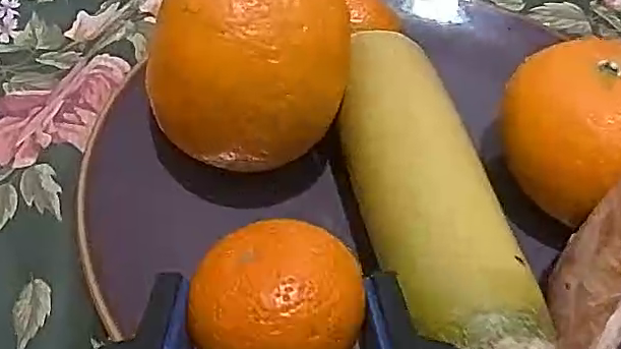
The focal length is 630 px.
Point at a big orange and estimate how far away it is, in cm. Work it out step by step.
Position in the image: (253, 39)
Edges: (152, 35), (347, 74)
Size in the image = √((347 − 152)² + (74 − 35)²) = 199 px
Actual size ≈ 5.2 cm
Depth = focal length × actual size ÷ size in the image = 630 × 5.2 ÷ 199 = 16.5 cm
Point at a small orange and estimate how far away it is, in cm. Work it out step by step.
Position in the image: (275, 296)
Edges: (188, 303), (364, 303)
Size in the image = 364 − 188 = 176 px
Actual size ≈ 3.1 cm
Depth = focal length × actual size ÷ size in the image = 630 × 3.1 ÷ 176 = 11.1 cm
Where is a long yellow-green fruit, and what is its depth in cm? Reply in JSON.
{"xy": [428, 205], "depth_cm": 14.5}
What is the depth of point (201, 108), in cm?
15.5
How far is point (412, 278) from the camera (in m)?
0.136
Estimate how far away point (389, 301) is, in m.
0.106
